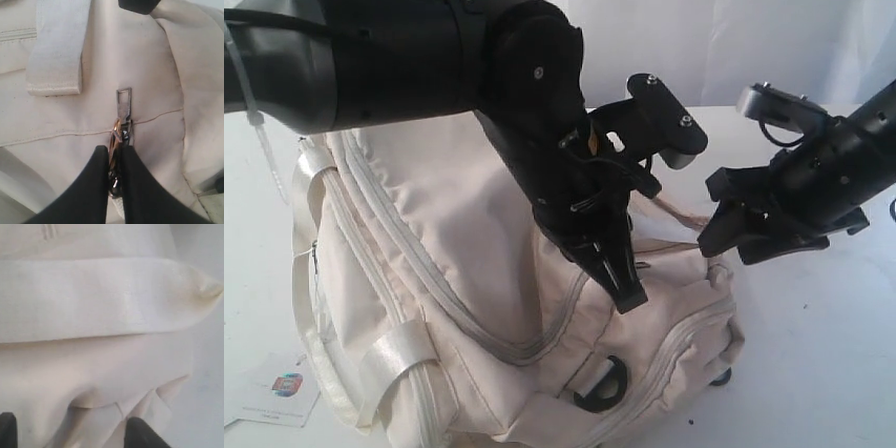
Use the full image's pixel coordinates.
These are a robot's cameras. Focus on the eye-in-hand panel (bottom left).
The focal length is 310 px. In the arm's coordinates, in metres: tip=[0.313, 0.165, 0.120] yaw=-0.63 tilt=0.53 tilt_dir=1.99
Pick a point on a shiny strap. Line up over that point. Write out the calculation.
Shiny strap: at (60, 300)
Where the gripper would land: (98, 418)
Error right in the picture ~ -0.016 m
Error up in the picture ~ 0.054 m
Picture right, in the arm's axes = (cos(yaw), sin(yaw)) = (cos(-0.63), sin(-0.63)) = (0.808, -0.589)
Picture up, in the arm's axes = (-sin(yaw), cos(yaw)) = (0.589, 0.808)
Move = error right * picture right + error up * picture up = -0.016 * (0.808, -0.589) + 0.054 * (0.589, 0.808) = (0.019, 0.053) m
New position = tip + move = (0.313, 0.165) + (0.019, 0.053) = (0.332, 0.218) m
Length of the move = sqrt(0.019**2 + 0.053**2) = 0.056 m
Lined up before moving (within 0.02 m)? 0.056 >= 0.02, so no
